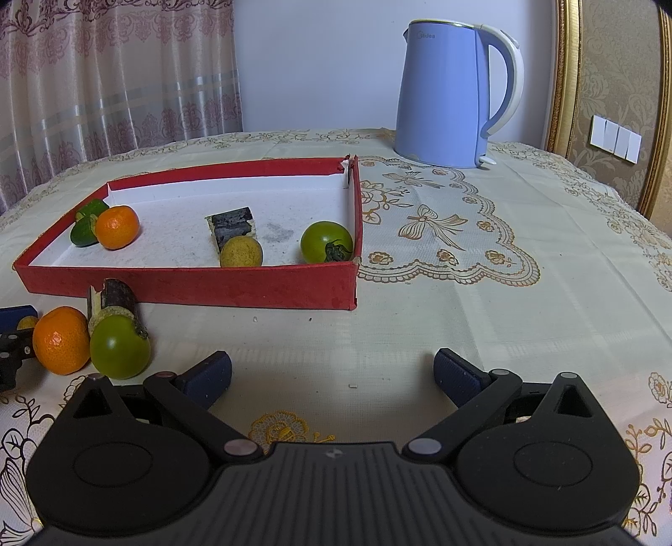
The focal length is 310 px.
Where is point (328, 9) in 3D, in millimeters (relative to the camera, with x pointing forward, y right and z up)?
(814, -25, 969)

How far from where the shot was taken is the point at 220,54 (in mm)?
1028

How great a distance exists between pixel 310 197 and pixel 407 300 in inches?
6.49

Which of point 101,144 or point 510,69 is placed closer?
point 510,69

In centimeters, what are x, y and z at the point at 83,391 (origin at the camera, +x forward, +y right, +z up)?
(6.5, -7.3, -3.2)

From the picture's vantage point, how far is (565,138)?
0.62 m

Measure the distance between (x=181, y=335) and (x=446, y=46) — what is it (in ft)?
1.51

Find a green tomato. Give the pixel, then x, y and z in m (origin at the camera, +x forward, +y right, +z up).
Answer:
(326, 242), at (0.196, -0.005, 0.023)

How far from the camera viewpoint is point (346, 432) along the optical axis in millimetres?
124

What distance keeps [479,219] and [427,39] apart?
0.28m

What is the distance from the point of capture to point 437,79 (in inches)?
14.18

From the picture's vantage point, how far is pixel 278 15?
2.897 ft

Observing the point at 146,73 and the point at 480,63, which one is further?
the point at 146,73

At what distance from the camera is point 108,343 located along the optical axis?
0.12m

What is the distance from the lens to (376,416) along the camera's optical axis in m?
0.13

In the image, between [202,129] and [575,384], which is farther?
[202,129]

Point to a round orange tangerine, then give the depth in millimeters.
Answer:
[116,227], 228 millimeters

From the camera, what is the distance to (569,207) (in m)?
0.33

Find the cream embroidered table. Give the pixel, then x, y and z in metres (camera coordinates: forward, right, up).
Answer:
(441,303), at (0.191, 0.067, -0.015)

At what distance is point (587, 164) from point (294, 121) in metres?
1.08
